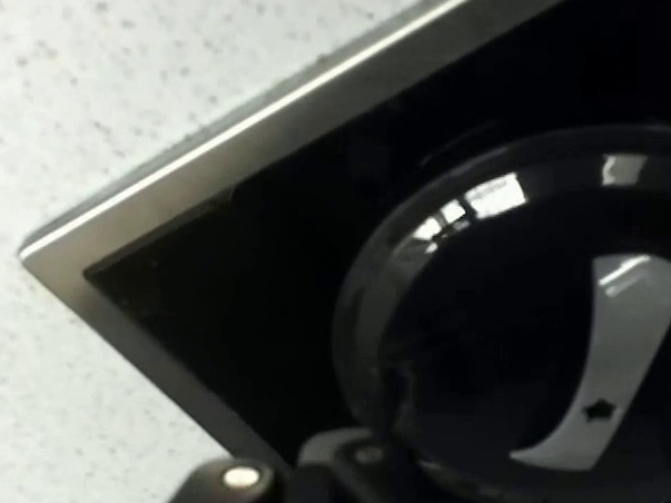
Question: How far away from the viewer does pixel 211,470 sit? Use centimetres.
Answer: Roughly 11.7 centimetres from the viewpoint.

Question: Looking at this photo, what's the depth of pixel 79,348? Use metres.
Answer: Roughly 0.201 metres from the viewpoint.

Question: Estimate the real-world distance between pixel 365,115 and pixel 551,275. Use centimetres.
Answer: My estimate is 4.8 centimetres.

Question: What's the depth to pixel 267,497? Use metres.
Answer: Estimated at 0.111 metres.

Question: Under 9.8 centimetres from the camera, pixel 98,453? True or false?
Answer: False

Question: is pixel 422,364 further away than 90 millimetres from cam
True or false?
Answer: True

